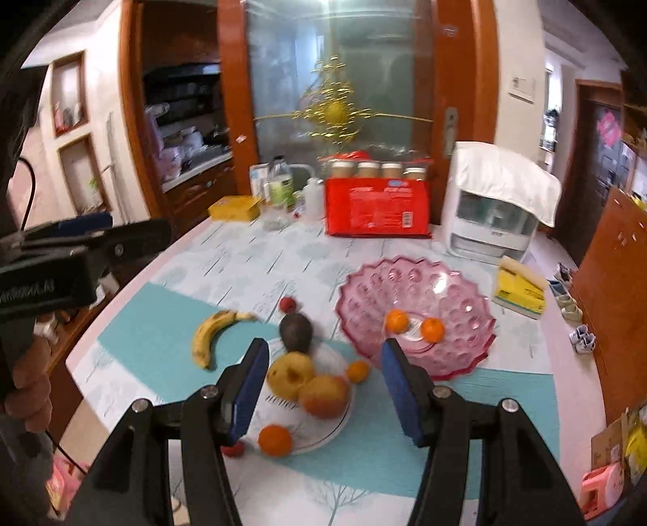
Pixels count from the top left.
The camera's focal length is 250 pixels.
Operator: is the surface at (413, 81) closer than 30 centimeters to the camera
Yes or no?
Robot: No.
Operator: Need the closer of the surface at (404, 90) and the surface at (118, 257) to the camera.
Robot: The surface at (118, 257) is nearer the lens.
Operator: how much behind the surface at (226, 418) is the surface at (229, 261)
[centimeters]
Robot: 54.4 centimeters farther.
